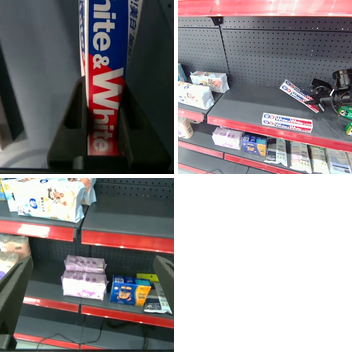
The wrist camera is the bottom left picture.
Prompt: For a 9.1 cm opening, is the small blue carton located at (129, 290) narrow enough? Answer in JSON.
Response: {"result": false}

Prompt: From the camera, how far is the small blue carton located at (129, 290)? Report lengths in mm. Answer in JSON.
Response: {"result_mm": 692}

